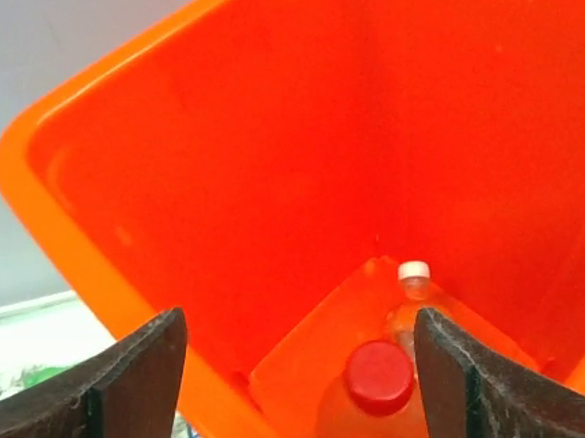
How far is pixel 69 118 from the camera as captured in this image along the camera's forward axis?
295 millimetres

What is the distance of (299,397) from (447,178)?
24.8cm

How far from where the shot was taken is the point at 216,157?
1.227ft

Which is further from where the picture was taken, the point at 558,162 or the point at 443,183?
the point at 443,183

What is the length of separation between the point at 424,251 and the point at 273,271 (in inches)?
6.28

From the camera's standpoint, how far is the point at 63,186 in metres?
0.289

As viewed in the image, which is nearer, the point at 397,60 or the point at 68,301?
the point at 397,60

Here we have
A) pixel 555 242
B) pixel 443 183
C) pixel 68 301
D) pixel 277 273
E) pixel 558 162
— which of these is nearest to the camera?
pixel 558 162

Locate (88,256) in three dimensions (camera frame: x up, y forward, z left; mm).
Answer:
(-16, 224, 84)

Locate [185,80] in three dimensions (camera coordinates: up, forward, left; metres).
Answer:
(0.084, 0.333, 0.065)

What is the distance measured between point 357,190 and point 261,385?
21.2 centimetres

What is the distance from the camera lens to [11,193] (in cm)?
25.6

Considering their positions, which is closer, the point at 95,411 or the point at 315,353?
the point at 95,411

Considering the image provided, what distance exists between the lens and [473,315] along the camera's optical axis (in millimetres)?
514

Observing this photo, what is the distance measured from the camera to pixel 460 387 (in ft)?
0.311

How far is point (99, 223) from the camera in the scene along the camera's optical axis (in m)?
0.313

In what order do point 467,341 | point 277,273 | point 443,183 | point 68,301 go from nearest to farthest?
1. point 467,341
2. point 443,183
3. point 277,273
4. point 68,301

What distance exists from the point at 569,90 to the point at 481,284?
217 mm

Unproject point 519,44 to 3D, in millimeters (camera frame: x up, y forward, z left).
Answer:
(107, 324, -139)

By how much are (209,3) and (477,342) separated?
278mm

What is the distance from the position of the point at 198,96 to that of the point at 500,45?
19.3cm

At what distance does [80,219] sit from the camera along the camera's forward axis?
11.58 inches

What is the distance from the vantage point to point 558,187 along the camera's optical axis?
0.357 metres
